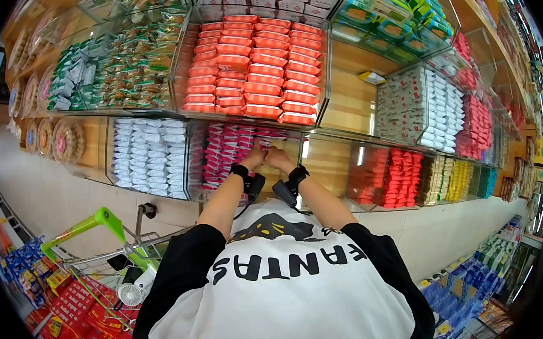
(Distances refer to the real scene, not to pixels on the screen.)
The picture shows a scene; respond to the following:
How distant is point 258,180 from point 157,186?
1.014 ft

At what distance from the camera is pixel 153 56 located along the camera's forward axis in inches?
11.24

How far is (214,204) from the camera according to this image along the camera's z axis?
350mm

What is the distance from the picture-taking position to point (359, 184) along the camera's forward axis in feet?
2.28

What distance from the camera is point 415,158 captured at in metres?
0.63

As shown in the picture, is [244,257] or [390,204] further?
[390,204]

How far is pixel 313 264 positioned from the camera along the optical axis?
0.21 metres

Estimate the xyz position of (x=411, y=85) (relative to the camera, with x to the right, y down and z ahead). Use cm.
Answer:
(40.5, -23.1, 41.0)

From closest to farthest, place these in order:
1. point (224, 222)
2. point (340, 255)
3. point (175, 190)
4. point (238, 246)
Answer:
point (340, 255), point (238, 246), point (224, 222), point (175, 190)

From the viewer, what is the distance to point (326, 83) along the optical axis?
1.104 ft

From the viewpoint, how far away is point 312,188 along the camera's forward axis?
419 millimetres

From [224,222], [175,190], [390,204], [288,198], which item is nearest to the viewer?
[224,222]

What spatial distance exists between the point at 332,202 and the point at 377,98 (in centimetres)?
45.4

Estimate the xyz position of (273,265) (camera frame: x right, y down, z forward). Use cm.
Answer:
(0.3, 11.4, 21.2)

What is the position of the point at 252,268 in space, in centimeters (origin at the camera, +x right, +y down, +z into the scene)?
(-2.2, 11.5, 20.5)

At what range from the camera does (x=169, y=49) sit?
0.29m

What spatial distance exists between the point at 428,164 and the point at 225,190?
923mm

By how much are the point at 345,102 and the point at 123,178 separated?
77.6 centimetres

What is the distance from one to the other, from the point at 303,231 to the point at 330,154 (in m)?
0.56

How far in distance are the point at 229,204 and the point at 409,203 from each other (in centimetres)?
71.7

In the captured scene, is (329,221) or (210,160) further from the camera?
(210,160)

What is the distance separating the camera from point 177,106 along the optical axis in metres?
0.34
